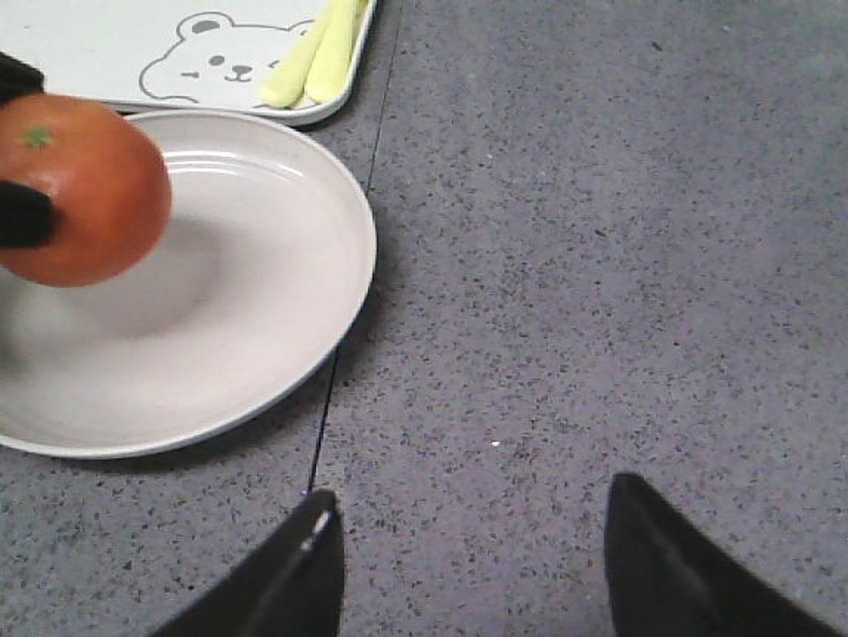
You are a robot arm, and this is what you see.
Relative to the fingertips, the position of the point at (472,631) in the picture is lower.
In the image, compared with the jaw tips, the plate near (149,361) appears higher.
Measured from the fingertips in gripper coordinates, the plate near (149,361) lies 0.138 m to the left, 0.047 m down and 0.191 m forward.
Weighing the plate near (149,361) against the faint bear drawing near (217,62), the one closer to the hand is the plate.
